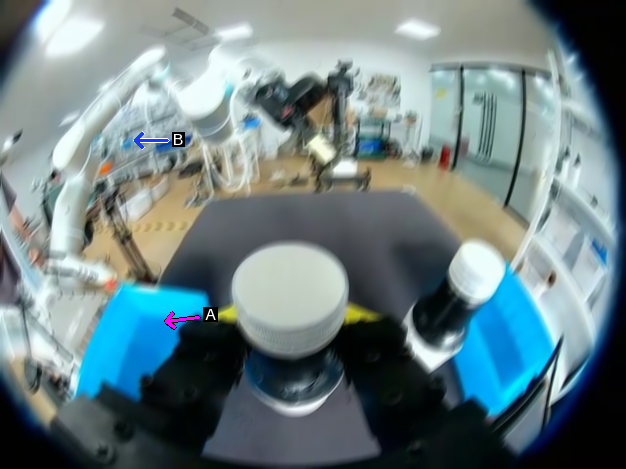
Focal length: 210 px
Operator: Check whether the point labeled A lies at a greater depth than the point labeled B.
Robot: No.
